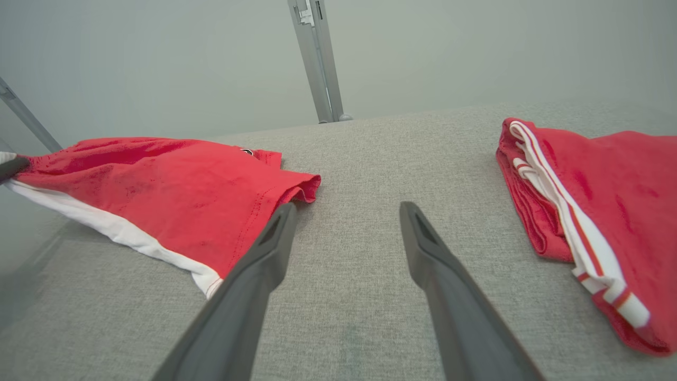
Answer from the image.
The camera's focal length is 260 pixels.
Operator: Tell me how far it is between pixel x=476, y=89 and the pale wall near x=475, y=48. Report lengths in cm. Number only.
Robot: 9.0
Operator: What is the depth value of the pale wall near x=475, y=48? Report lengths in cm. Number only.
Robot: 54.6
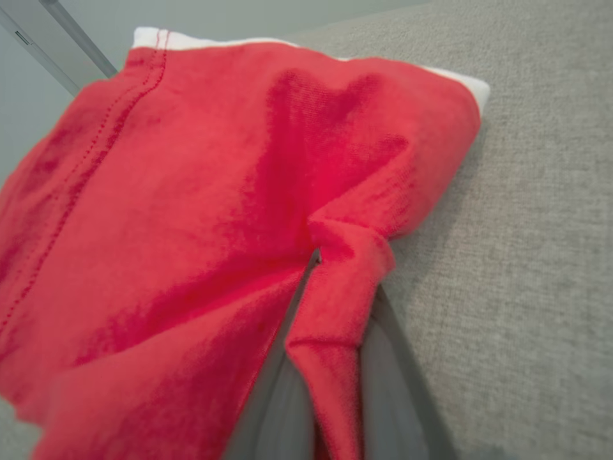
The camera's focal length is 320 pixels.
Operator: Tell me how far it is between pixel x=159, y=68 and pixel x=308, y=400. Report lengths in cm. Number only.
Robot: 14.2
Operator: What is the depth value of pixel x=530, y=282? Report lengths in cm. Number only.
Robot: 7.6
